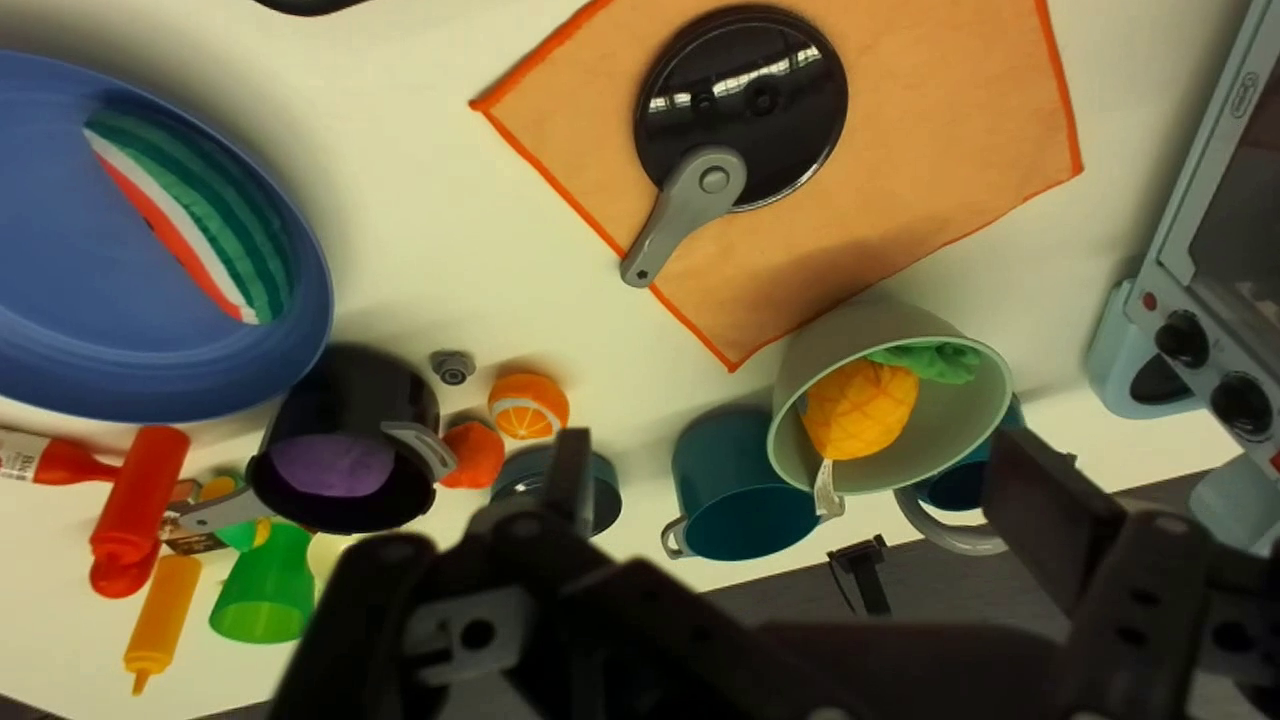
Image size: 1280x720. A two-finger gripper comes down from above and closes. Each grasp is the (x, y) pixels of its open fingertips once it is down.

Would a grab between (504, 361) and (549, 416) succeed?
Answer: Yes

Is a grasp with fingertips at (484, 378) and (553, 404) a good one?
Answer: No

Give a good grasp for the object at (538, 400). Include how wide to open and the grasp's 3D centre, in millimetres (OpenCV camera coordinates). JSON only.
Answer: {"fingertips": [[513, 354], [562, 415]], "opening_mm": 77, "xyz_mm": [-77, 18, 542]}

